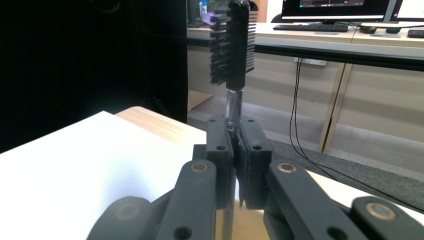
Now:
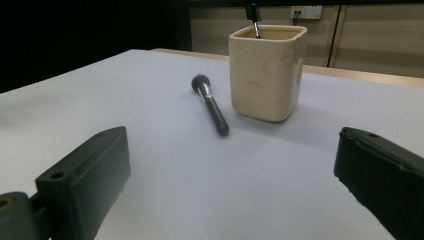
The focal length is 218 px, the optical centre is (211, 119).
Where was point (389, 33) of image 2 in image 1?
[401, 88]
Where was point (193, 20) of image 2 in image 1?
[192, 52]
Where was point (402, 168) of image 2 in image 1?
on the gripper
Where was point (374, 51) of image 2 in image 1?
[383, 105]
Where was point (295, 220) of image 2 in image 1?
out of view
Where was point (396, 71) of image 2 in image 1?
[408, 128]
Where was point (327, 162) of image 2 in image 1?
out of view
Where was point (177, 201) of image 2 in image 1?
out of view
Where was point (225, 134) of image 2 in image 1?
out of view
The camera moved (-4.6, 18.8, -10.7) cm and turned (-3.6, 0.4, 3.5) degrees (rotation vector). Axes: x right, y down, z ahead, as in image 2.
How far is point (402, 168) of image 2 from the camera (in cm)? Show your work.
In image 1: it moves with the camera, so can't triangulate
Depth by eye ≈ 6.0 cm
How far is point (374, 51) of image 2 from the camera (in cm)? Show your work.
In image 1: (383, 105)
Lens distortion: small
Corrected for the turn = (383, 105) rotated by (3.6, -0.4, -3.5) degrees = (380, 81)
Disparity in y = 81 − 51 = 30 px
Pixels from centre = 81 − 119 = -38 px
Depth = (focal length × move down − pixels from centre × move ahead) ÷ disparity = (218 × 18.8 − (-38) × (-10.7)) ÷ 30 = (4098.4 − 406.6) ÷ 30 = 3691.8 ÷ 30 = 123.1 cm
